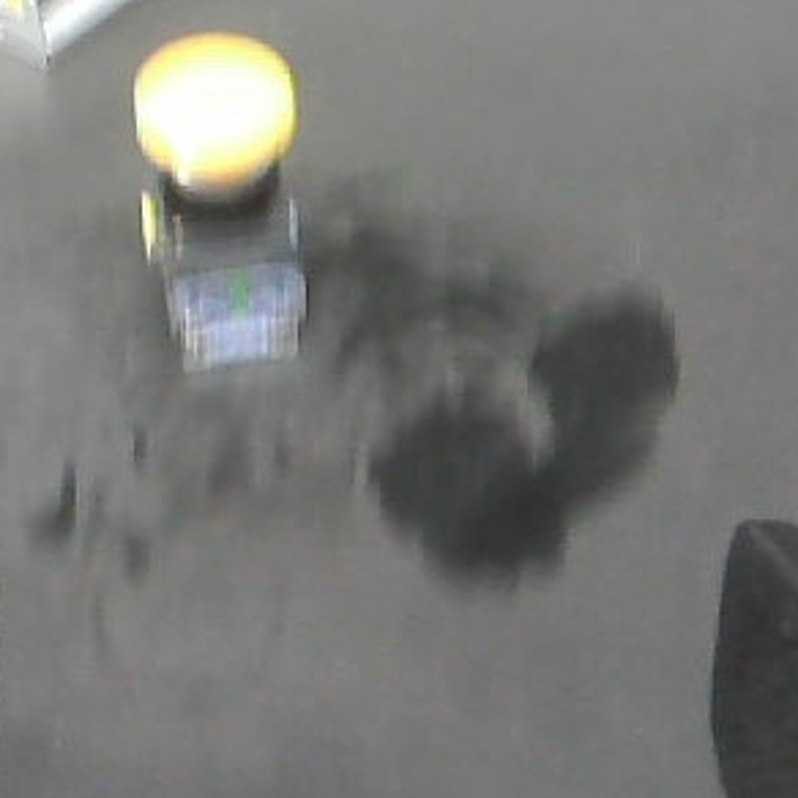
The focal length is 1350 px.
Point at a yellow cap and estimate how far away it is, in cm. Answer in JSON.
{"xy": [214, 97], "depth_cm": 31.8}
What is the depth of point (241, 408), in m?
0.35
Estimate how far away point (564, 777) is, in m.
0.28
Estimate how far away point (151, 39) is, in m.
0.47
